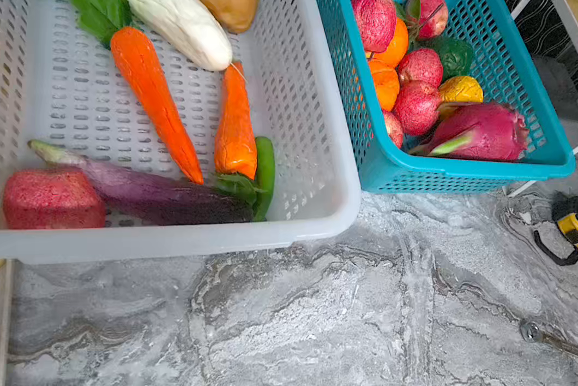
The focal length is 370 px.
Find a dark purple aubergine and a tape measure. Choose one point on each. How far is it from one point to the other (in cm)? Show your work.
Dark purple aubergine: at (165, 201), depth: about 27.7 cm
Tape measure: at (576, 217), depth: about 50.8 cm
Offset across the image: about 46.1 cm
Depth offset = 50.8 - 27.7 = 23.1 cm
Straight-line distance = sqrt(offset across the image^2 + depth offset^2) = sqrt(46.1^2 + 23.1^2) = 51.6 cm
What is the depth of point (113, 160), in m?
0.310
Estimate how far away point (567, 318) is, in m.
0.470
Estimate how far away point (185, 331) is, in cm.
29.1
